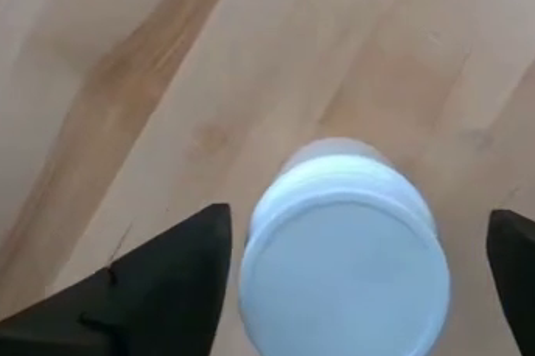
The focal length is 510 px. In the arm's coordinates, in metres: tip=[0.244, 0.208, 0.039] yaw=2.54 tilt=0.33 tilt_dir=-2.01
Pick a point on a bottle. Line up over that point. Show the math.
Bottle: at (347, 282)
Where the gripper would land: (368, 235)
Error right in the image ≈ -0.004 m
Error up in the image ≈ -0.003 m
Image right, in the arm's axes = (cos(yaw), sin(yaw)) = (cos(2.54), sin(2.54)) = (-0.824, 0.566)
Image up, in the arm's axes = (-sin(yaw), cos(yaw)) = (-0.566, -0.824)
Move = error right × image right + error up × image up = -0.004 × (-0.824, 0.566) + (-0.003) × (-0.566, -0.824) = (0.005, 0.000) m
Target = tip + move = (0.244, 0.208) + (0.005, 0.000) = (0.249, 0.208) m
Length of the move = √(0.005² + 0.000²) = 0.005 m
Lined up to begin with (within 0.02 m)? 0.005 < 0.02, so yes
